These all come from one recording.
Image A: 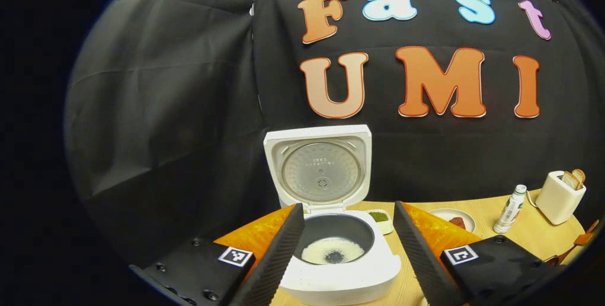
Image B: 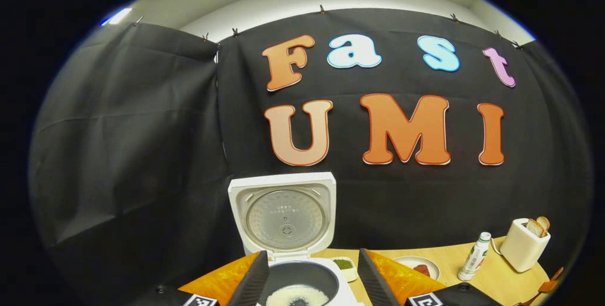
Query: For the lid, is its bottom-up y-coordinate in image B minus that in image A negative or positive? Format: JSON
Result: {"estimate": "negative"}
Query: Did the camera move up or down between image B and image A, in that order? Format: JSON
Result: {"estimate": "down"}
